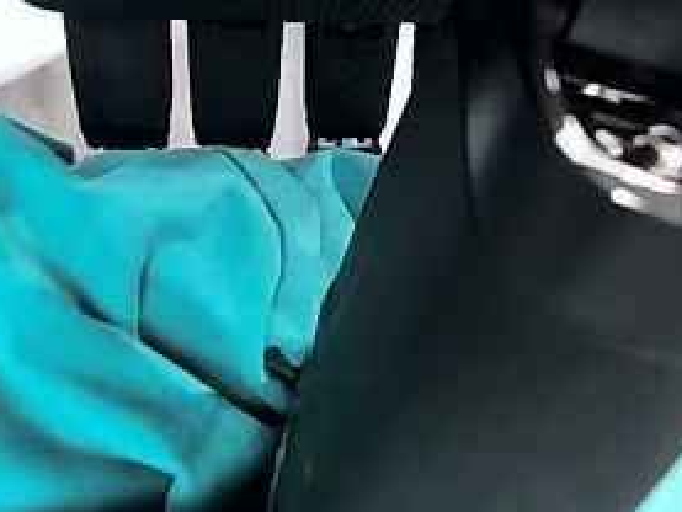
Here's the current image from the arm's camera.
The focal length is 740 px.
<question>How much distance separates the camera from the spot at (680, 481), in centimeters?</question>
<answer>12.8 cm.</answer>
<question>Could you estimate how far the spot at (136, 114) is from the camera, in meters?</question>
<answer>0.119 m.</answer>
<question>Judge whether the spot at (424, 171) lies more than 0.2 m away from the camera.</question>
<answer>Nope.</answer>
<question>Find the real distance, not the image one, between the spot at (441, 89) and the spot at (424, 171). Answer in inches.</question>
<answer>0.3 in.</answer>
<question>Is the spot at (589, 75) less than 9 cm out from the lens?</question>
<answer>Yep.</answer>
